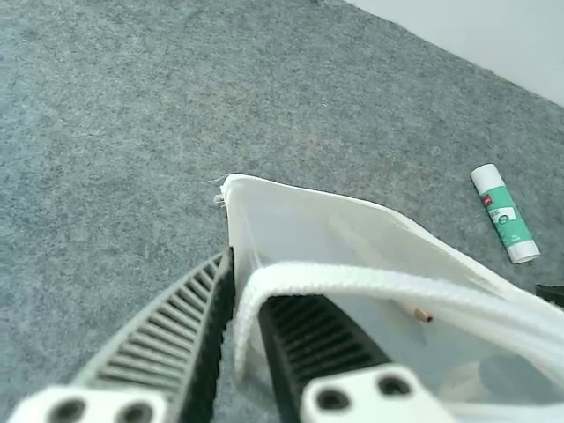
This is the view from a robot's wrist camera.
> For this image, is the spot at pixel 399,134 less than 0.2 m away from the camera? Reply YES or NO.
NO
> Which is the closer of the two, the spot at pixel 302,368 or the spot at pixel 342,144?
The spot at pixel 302,368
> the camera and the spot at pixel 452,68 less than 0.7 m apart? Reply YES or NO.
YES
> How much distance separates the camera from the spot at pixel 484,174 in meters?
0.335 m
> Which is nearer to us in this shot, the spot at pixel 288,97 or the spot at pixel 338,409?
The spot at pixel 338,409
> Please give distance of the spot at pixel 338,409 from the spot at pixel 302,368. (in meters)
0.014 m
